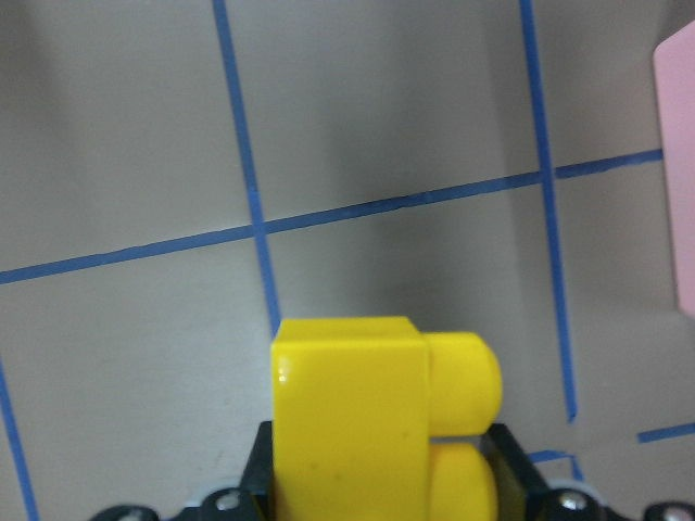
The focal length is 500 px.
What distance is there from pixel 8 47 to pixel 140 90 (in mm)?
110

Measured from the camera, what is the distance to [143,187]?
16.24 inches

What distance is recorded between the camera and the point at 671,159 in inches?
15.81

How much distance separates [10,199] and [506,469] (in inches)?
17.28

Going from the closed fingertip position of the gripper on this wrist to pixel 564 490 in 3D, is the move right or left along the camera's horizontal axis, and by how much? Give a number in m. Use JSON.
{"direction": "right", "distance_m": 0.036}

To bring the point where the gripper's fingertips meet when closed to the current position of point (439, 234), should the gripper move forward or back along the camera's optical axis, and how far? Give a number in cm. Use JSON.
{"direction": "forward", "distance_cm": 26.1}

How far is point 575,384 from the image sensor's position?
438mm

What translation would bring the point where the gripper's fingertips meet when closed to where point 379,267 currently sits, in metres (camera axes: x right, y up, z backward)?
(0.012, 0.053, -0.263)

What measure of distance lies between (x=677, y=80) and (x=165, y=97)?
0.40 meters

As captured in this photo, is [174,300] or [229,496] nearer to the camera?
[229,496]

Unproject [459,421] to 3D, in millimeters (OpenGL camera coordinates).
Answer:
(28, -41, -130)

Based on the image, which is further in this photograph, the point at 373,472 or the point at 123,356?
the point at 123,356

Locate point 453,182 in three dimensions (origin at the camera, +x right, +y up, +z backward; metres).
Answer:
(0.085, 0.066, -0.416)

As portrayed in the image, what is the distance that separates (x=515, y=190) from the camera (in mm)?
418

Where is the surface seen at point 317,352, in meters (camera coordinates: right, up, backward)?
(-0.008, -0.022, -0.123)

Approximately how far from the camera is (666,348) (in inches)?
17.13

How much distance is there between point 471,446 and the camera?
0.14 m

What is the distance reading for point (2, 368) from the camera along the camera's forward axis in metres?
0.43

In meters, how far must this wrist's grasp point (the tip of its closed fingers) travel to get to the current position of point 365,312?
0.27

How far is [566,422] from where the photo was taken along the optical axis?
44.1 cm

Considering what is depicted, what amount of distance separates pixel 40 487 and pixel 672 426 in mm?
560

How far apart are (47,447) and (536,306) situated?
44.1 centimetres

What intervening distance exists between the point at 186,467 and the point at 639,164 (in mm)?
463

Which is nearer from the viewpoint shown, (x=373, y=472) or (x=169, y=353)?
(x=373, y=472)

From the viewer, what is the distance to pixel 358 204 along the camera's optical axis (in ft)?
1.37
